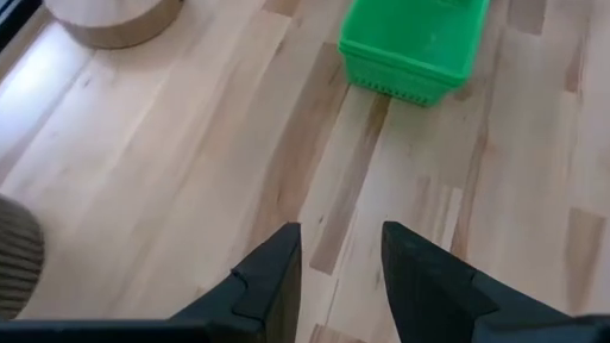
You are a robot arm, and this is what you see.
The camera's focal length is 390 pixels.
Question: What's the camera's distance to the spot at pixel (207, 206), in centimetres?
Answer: 35.1 cm

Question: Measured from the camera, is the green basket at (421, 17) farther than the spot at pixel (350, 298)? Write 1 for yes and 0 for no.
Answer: 1

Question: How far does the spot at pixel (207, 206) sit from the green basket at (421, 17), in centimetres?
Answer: 30.6 cm

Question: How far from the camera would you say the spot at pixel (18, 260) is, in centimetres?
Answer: 30.1 cm

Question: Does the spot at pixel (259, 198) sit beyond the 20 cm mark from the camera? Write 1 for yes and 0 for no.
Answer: 1

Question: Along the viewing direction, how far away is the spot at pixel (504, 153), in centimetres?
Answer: 36.8 cm

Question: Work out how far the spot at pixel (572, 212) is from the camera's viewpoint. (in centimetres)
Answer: 34.5 cm

